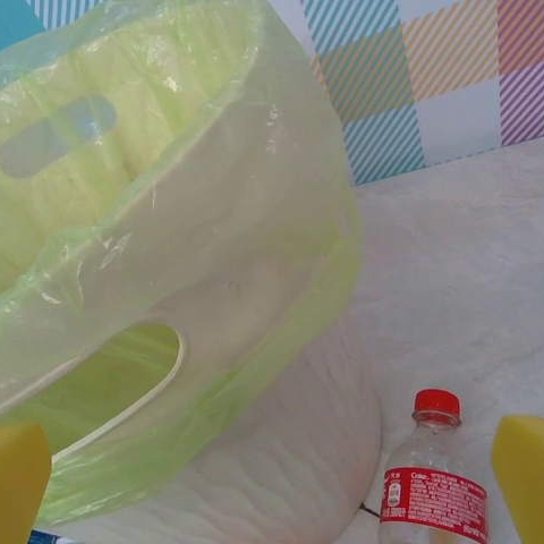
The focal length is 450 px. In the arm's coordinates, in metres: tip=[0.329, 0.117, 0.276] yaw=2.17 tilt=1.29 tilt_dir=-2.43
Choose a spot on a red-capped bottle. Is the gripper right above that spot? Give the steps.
Red-capped bottle: pixel (433, 504)
Spot straight below the gripper: below the picture
Offset right in the picture ≈ 0.023 m
Offset up in the picture ≈ 0.048 m
Picture right, in the arm's axes = (cos(yaw), sin(yaw)) = (cos(2.17), sin(2.17)) = (-0.564, 0.826)
Picture up, in the arm's axes = (-sin(yaw), cos(yaw)) = (-0.826, -0.564)
Move = offset right * picture right + offset up * picture up = 0.023 * (-0.564, 0.826) + 0.048 * (-0.826, -0.564) = (-0.053, -0.008) m
Goal = tip + move = (0.329, 0.117) + (-0.053, -0.008) = (0.276, 0.109) m
Length of the move = sqrt((-0.053)^2 + (-0.008)^2) = 0.054 m
Lined up (within 0.02 m)? 0.054 >= 0.02, so no
